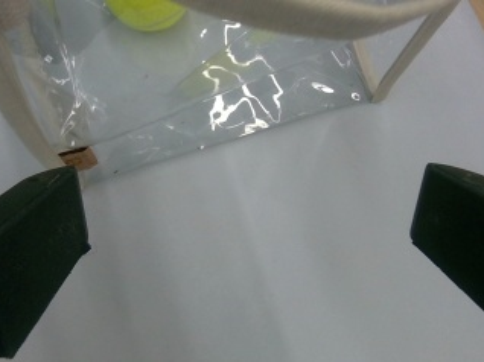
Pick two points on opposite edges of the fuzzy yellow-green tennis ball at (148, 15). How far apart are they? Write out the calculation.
Physical size ≈ 4.8 cm
Edge pixels: (116, 15), (181, 15)
Apparent size = 181 - 116 = 65 px
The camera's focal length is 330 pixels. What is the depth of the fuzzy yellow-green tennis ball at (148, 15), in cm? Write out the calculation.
Depth = focal length * physical size / apparent size = 330 * 4.8 / 65 = 24.4 cm
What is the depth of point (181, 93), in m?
0.258
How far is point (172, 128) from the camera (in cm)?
25.3
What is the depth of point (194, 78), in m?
0.260
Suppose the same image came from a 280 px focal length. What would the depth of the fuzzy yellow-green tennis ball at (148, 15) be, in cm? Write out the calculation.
Depth = focal length * physical size / apparent size = 280 * 4.8 / 65 = 20.7 cm
